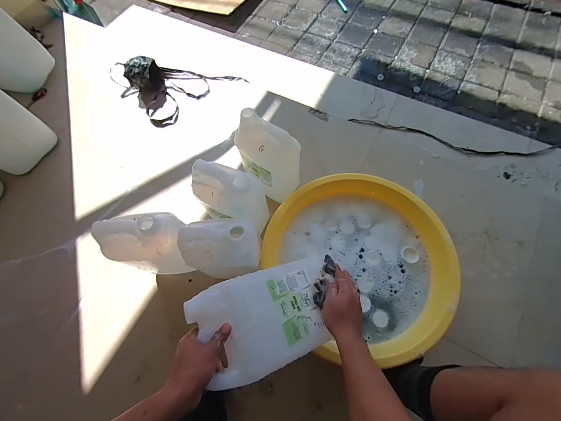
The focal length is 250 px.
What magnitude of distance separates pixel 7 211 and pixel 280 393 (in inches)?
48.18

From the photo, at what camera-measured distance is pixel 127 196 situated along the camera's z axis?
985 millimetres

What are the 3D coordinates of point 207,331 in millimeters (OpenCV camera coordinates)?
(-130, 215, 452)

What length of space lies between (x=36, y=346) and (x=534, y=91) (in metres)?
2.575

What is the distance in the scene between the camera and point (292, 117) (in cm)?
109.2

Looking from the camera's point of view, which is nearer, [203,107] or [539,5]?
[203,107]

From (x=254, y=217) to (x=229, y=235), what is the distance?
0.127 m

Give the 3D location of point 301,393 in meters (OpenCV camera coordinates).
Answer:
(0.059, 0.510, 0.709)

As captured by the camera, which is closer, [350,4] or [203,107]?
[203,107]

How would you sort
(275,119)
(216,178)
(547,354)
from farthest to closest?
(275,119) > (547,354) > (216,178)

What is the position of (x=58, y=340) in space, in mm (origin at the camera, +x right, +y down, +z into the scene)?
(-709, 416, 812)

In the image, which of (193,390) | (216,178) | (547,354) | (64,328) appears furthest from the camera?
(64,328)

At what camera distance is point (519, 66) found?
5.134 feet

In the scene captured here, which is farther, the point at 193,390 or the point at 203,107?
the point at 203,107

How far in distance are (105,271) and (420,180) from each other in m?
1.155

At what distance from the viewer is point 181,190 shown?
1.019m

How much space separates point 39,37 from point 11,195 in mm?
1064

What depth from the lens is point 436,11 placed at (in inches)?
72.55

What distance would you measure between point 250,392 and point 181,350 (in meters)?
0.415

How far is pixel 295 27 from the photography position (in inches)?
73.49

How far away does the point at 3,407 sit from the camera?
2.367 feet

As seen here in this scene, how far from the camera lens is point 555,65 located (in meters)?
1.565

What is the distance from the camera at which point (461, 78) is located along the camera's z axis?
5.067 feet
